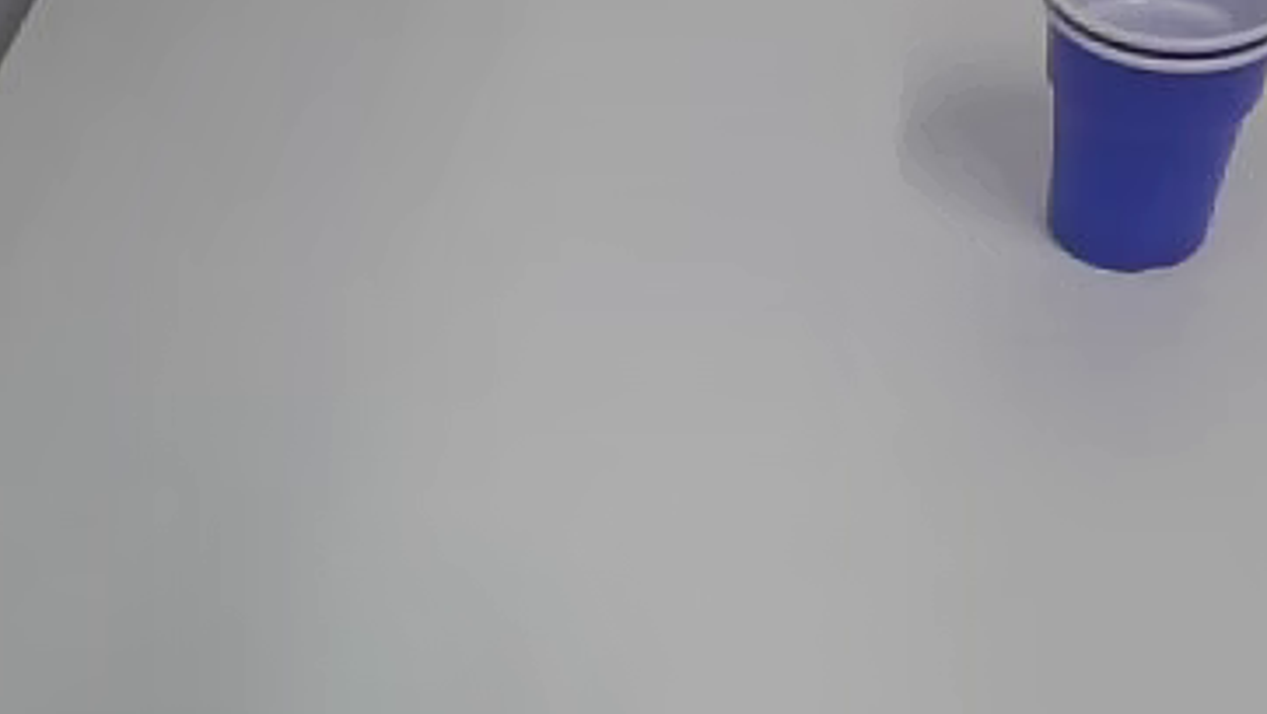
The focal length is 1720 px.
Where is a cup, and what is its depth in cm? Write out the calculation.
Pixel: (1167, 82)
Edge pixels: (1051, 89), (1261, 89)
Size in pixels = 1261 - 1051 = 210 px
Real size ≈ 5.8 cm
Distance = focal length · real size / size in pixels = 1720 · 5.8 / 210 = 47.5 cm
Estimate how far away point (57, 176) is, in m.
0.57
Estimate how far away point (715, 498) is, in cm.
47.9
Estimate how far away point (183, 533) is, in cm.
47.2
